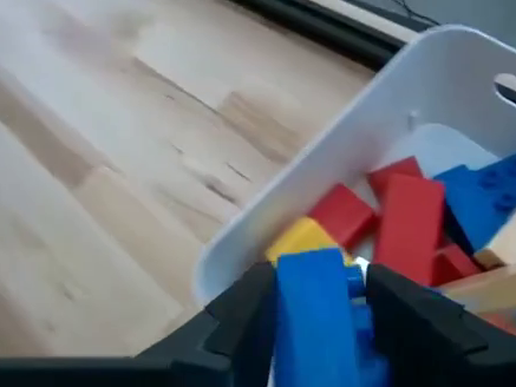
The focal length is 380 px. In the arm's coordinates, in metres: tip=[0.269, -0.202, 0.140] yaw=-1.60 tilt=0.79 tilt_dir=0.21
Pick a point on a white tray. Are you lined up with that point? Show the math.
White tray: pixel (293, 199)
Spot straight below the gripper: (322, 277)
Error right in the picture ≈ -0.026 m
Error up in the picture ≈ 0.063 m
Picture right, in the arm's axes = (cos(yaw), sin(yaw)) = (cos(-1.60), sin(-1.60)) = (-0.029, -1.000)
Picture up, in the arm's axes = (-sin(yaw), cos(yaw)) = (1.000, -0.029)
Move = error right · picture right + error up · picture up = -0.026 · (-0.029, -1.000) + 0.063 · (1.000, -0.029) = (0.064, 0.024) m
Goal = tip + move = (0.269, -0.202) + (0.064, 0.024) = (0.333, -0.178) m
Length of the move = √(0.064² + 0.024²) = 0.068 m
Lined up (within 0.02 m)? 0.068 ≥ 0.02, so no
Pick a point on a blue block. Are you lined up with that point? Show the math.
Blue block: pixel (315, 322)
Spot straight below the gripper: (322, 277)
Error right in the picture ≈ 0.000 m
Error up in the picture ≈ -0.014 m
Picture right, in the arm's axes = (cos(yaw), sin(yaw)) = (cos(-1.60), sin(-1.60)) = (-0.029, -1.000)
Picture up, in the arm's axes = (-sin(yaw), cos(yaw)) = (1.000, -0.029)
Move = error right · picture right + error up · picture up = 0.000 · (-0.029, -1.000) + (-0.014) · (1.000, -0.029) = (-0.014, 0.000) m
Goal = tip + move = (0.269, -0.202) + (-0.014, 0.000) = (0.255, -0.202) m
Length of the move = √((-0.014)² + 0.000²) = 0.014 m
Lined up (within 0.02 m)? 0.014 < 0.02, so yes
